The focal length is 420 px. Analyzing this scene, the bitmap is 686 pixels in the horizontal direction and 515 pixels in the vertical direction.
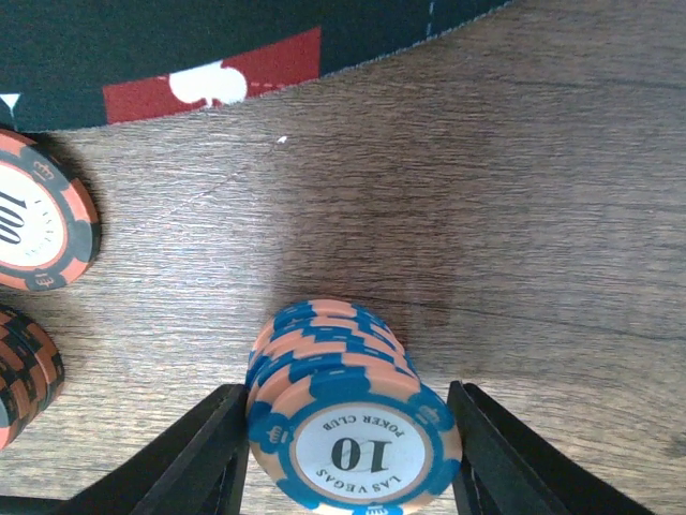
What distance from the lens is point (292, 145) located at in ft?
0.293

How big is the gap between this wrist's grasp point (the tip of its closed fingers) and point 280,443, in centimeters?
2.2

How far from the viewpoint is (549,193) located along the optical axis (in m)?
0.090

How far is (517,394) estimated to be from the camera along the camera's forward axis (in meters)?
0.111

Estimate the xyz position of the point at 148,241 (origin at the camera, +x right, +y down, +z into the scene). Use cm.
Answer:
(-4.7, -0.4, 10.1)

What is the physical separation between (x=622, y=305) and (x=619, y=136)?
0.132 ft

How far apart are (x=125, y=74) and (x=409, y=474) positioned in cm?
9.7

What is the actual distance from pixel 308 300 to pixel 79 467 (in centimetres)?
10.1

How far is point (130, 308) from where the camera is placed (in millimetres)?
109

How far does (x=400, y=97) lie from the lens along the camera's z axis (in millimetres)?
84

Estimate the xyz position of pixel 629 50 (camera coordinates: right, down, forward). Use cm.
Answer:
(5.5, -3.9, 7.8)

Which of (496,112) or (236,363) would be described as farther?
(236,363)

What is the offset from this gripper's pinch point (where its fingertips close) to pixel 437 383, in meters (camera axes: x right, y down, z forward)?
(0.024, -0.001, 0.016)

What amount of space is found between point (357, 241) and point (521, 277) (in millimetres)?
39

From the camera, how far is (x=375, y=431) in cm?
7.6

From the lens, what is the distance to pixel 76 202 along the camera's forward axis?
0.093 meters

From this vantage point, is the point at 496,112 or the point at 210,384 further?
the point at 210,384

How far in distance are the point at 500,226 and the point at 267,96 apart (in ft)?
0.189

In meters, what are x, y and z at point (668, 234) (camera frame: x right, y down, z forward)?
(0.072, -0.005, 0.091)

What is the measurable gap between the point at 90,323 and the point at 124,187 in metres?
0.041

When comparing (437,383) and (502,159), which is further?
(437,383)

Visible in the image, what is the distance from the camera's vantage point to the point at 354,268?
0.328ft

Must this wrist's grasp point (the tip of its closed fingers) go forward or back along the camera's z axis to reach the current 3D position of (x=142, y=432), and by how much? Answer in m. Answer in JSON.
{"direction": "forward", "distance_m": 0.031}

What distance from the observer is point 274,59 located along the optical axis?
80 mm

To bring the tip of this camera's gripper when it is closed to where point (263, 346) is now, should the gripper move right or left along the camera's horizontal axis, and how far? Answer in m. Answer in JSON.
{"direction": "left", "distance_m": 0.019}
